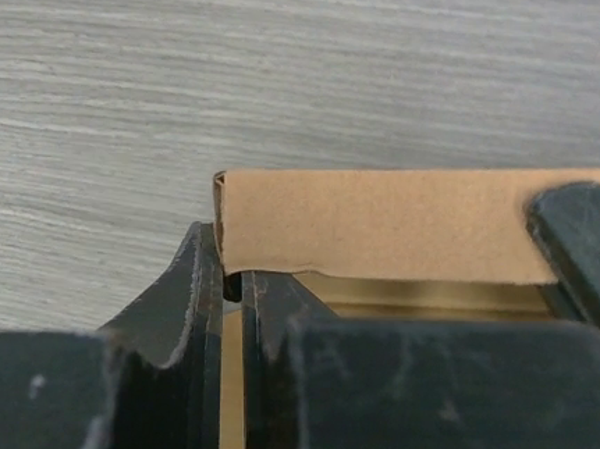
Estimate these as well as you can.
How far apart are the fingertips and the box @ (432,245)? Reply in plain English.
The fingertips are 5.5cm from the box @ (432,245).
